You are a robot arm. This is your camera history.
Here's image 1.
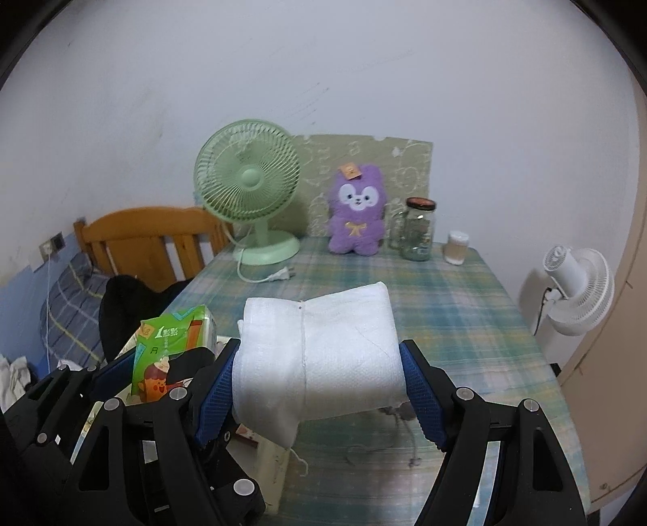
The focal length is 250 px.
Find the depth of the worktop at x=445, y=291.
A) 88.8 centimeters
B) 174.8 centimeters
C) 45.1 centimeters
C
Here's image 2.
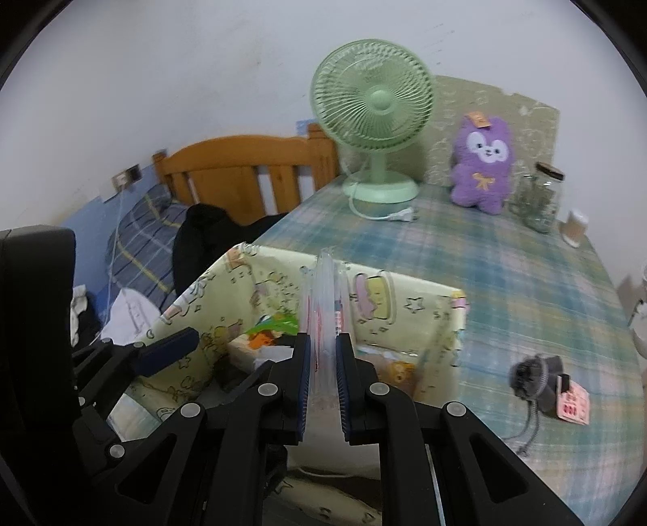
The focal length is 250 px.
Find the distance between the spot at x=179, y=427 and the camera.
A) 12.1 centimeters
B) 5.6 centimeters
B
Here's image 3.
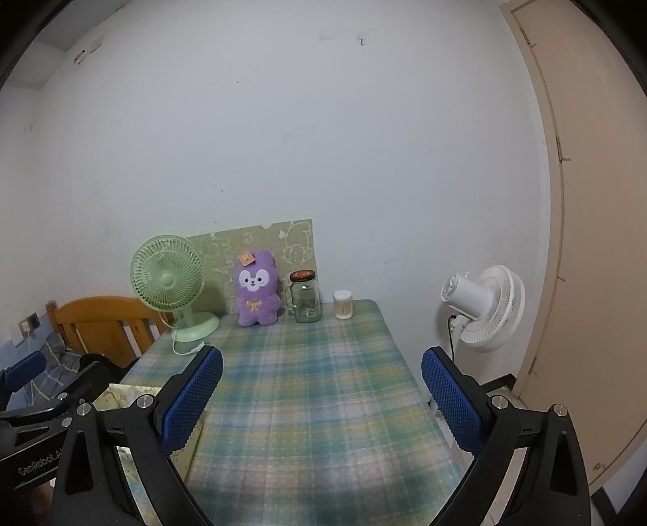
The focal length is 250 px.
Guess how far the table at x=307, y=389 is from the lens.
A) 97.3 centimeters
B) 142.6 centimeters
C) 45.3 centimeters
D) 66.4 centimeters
C
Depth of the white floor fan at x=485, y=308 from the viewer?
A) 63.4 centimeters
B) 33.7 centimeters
A
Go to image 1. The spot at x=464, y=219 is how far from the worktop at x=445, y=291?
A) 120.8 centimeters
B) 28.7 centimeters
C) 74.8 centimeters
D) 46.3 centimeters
B
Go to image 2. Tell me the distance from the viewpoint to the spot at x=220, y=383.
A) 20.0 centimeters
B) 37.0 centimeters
A
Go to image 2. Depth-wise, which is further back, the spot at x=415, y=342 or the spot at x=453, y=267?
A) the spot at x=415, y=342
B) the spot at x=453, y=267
B
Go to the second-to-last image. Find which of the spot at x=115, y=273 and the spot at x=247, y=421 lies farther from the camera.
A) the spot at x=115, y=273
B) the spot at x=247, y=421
A
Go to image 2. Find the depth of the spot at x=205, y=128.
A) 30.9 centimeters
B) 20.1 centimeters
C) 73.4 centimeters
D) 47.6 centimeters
C
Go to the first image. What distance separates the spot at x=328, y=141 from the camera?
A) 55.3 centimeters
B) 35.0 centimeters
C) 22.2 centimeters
A
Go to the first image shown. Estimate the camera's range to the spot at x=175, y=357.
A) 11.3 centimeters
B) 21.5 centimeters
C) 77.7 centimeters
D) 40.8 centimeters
A
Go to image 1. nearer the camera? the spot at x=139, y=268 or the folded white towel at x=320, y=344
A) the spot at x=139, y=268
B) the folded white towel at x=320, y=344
B
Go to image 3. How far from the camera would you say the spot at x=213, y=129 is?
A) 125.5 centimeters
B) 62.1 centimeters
B
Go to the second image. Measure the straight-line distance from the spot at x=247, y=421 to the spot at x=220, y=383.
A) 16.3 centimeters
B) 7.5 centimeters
A
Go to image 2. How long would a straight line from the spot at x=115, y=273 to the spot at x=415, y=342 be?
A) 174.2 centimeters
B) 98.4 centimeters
B
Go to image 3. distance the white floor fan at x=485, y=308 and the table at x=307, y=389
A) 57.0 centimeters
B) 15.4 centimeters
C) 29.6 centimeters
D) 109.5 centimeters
A
